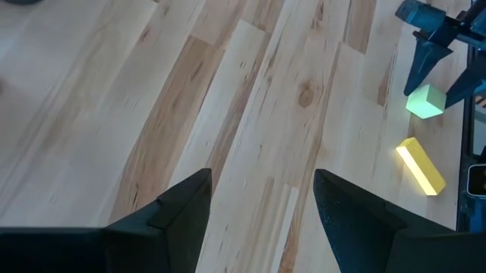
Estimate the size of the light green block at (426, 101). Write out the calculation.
True span ≈ 3.9 cm
Endpoints: (419, 116), (434, 89)
Span in the image = √((434 - 419)² + (116 - 89)²) = 31 px
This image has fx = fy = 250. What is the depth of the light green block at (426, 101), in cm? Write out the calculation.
Distance from the camera = focal length · true span / span in the image = 250 · 3.9 / 31 = 31.5 cm
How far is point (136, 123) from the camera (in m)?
0.24
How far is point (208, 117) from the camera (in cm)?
26.3
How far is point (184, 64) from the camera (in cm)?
26.8
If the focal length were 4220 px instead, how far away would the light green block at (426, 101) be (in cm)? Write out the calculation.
Distance from the camera = focal length · true span / span in the image = 4220 · 3.9 / 31 = 530.9 cm
